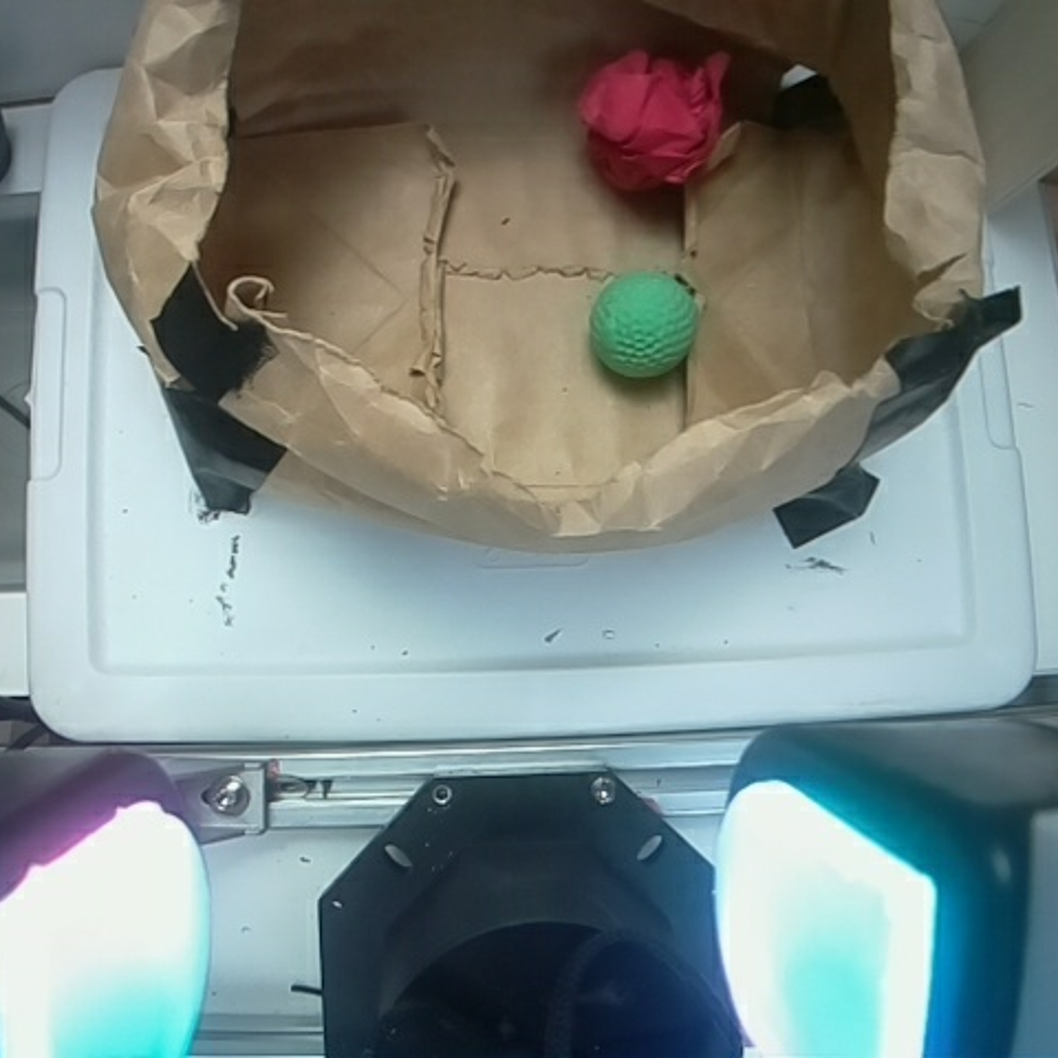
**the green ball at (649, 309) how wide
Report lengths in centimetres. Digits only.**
3.9

